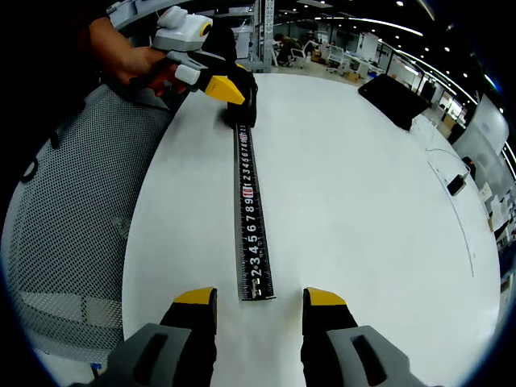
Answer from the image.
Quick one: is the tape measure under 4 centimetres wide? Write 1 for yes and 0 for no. 1
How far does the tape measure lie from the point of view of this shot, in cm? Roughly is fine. 13
